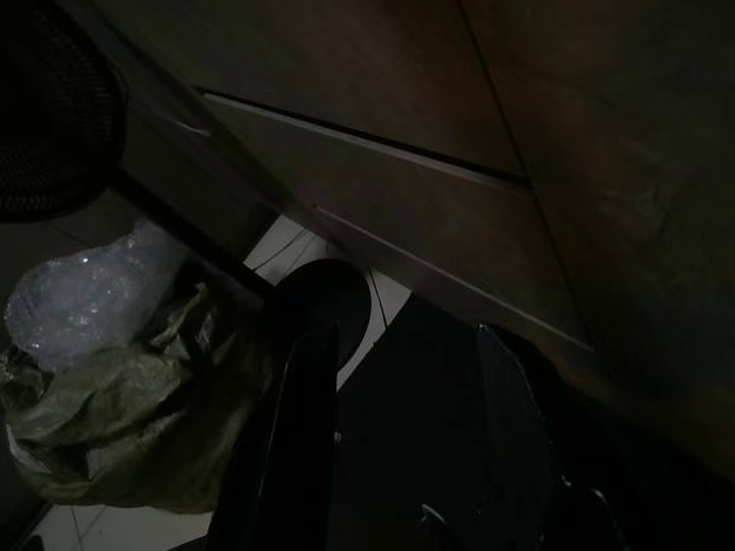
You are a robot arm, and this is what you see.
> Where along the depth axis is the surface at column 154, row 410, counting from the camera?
I'd estimate 30.7 inches.
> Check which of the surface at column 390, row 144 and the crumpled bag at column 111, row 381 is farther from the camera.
The more distant is the crumpled bag at column 111, row 381.
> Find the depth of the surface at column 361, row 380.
It's about 37.2 inches away.
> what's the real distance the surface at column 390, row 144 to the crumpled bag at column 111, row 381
roughly 26.7 inches
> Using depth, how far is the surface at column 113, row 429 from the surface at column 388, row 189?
Straight line: 25.7 inches.
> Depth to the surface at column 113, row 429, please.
30.6 inches, roughly.
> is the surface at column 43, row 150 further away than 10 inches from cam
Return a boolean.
true
